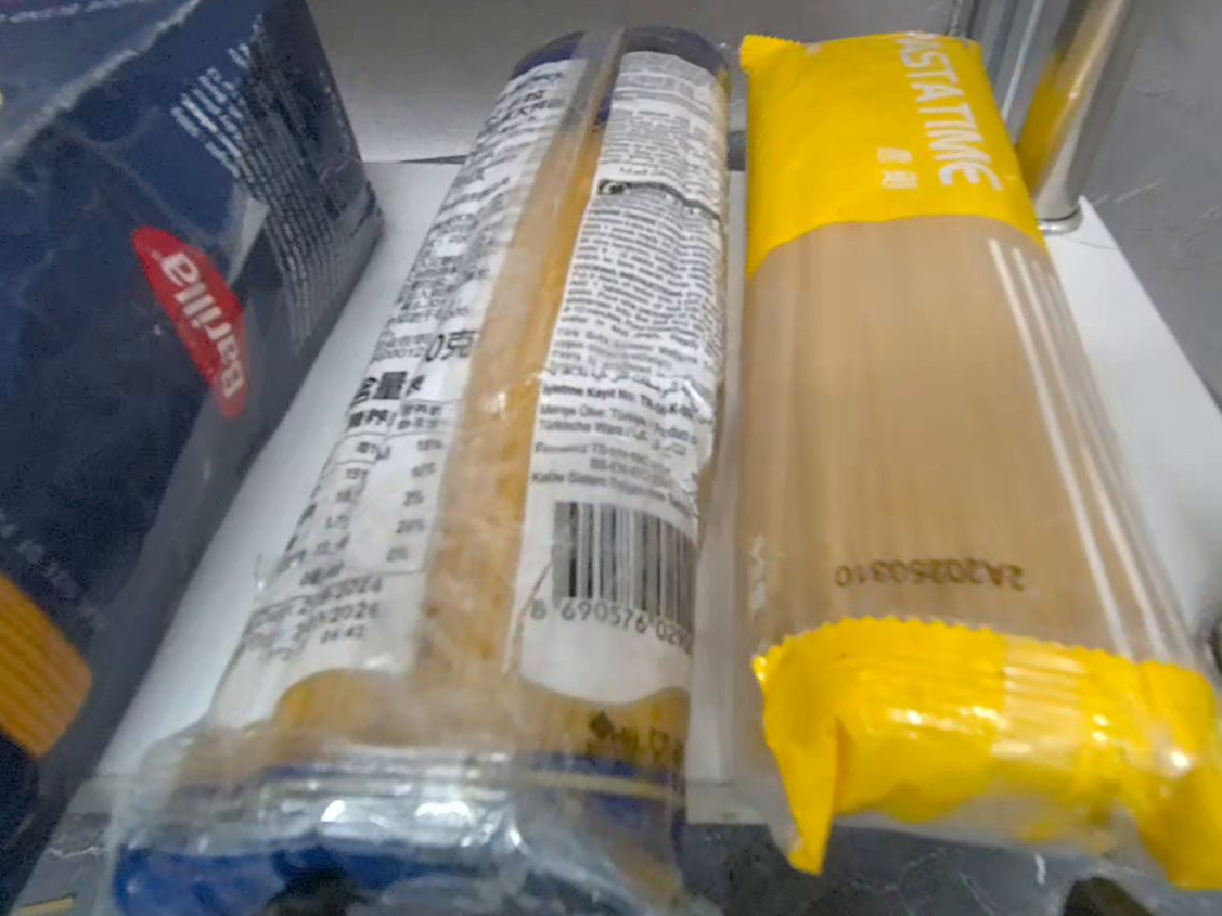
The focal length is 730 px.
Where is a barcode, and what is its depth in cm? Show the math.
Location: (618, 555)
Endpoints: (615, 603), (635, 510)
Span in the image = √((635 - 615)² + (603 - 510)²) = 95 px
True span ≈ 1.5 cm
Distance = focal length × true span / span in the image = 730 × 1.5 / 95 = 11.5 cm
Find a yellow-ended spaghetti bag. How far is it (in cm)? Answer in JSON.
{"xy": [987, 691], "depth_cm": 9.3}
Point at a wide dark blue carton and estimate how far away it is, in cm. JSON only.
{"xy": [48, 221], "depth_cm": 10.8}
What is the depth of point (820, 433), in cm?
13.0
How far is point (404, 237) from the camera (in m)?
0.22
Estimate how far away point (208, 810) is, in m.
0.09
